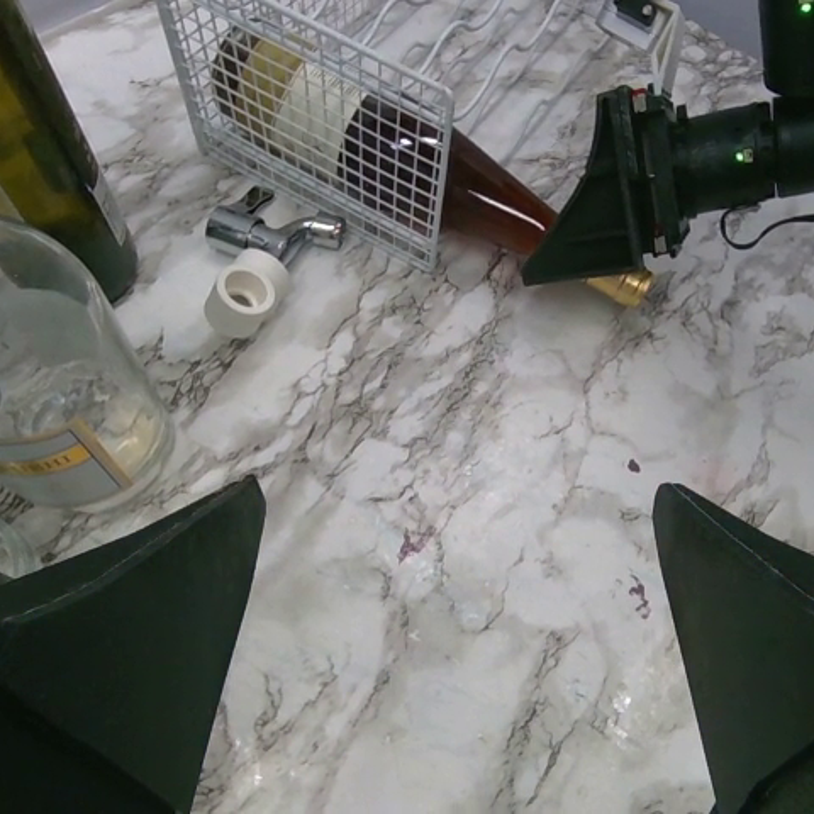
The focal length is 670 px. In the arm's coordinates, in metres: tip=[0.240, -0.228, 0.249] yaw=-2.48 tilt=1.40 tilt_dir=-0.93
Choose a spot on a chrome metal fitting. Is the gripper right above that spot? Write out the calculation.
Chrome metal fitting: at (241, 231)
Where the gripper would land: (418, 671)
Gap right in the picture ≈ -0.132 m
Gap up in the picture ≈ 0.265 m
Picture right, in the arm's axes = (cos(yaw), sin(yaw)) = (cos(-2.48), sin(-2.48)) = (-0.789, -0.614)
Picture up, in the arm's axes = (-sin(yaw), cos(yaw)) = (0.614, -0.789)
Move = gap right × picture right + gap up × picture up = -0.132 × (-0.789, -0.614) + 0.265 × (0.614, -0.789) = (0.267, -0.128) m
Target = tip + move = (0.240, -0.228) + (0.267, -0.128) = (0.507, -0.356) m
Distance to move = √(0.267² + (-0.128)²) = 0.296 m
Lined up (within 0.02 m)? 0.296 ≥ 0.02, so no
